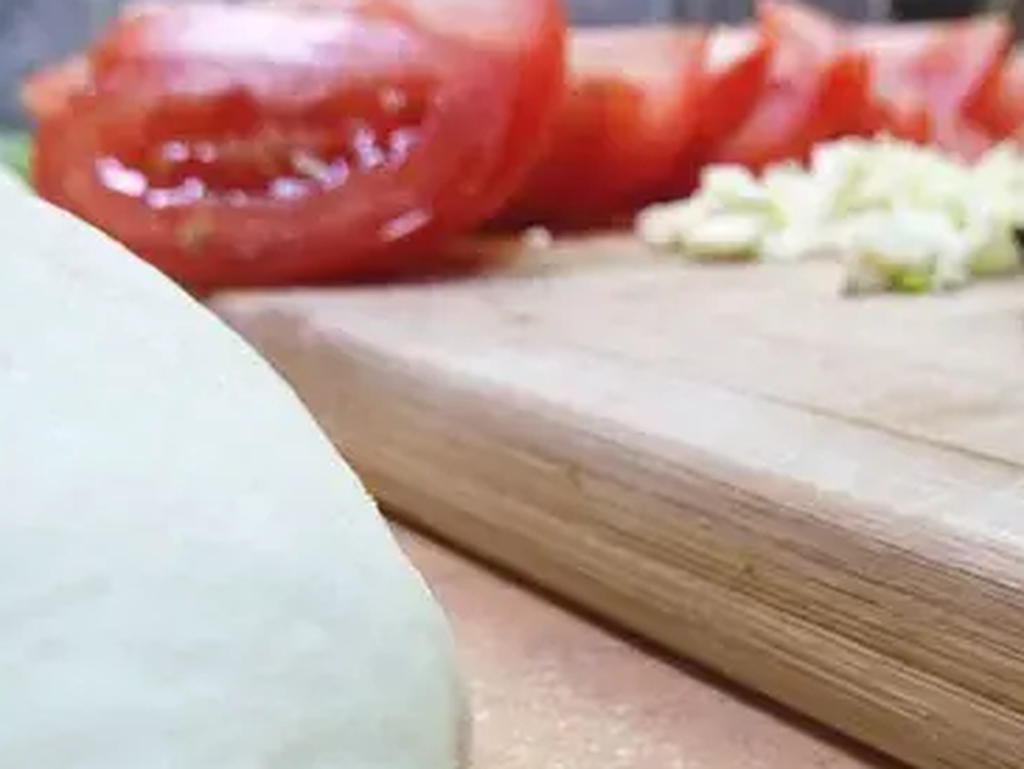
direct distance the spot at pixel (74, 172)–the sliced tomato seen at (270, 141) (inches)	1
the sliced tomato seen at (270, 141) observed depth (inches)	12
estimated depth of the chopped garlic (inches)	13
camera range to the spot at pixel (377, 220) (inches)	12
